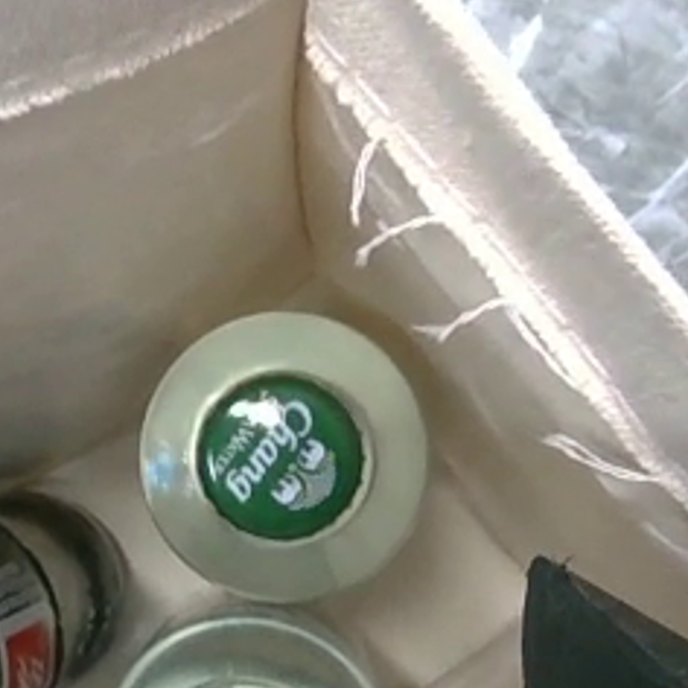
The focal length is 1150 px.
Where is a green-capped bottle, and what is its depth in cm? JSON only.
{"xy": [284, 453], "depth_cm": 18.6}
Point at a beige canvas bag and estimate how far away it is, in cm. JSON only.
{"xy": [182, 86], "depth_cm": 13.8}
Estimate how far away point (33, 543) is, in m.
0.281
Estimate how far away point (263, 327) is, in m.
0.235
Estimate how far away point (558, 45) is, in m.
0.350
